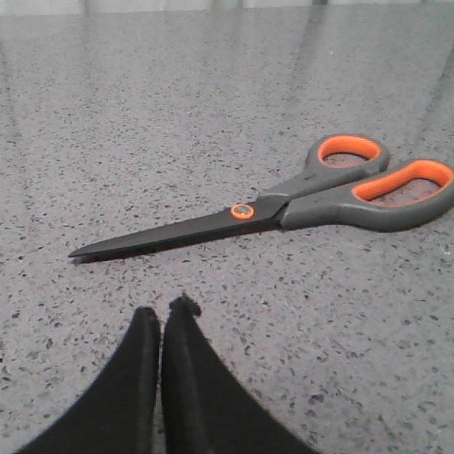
* **tool tip to the whole scissors at column 274, row 205 along axis:** 0.11 meters
* **L/R of the whole scissors at column 274, row 205 w.r.t. gripper:** Right
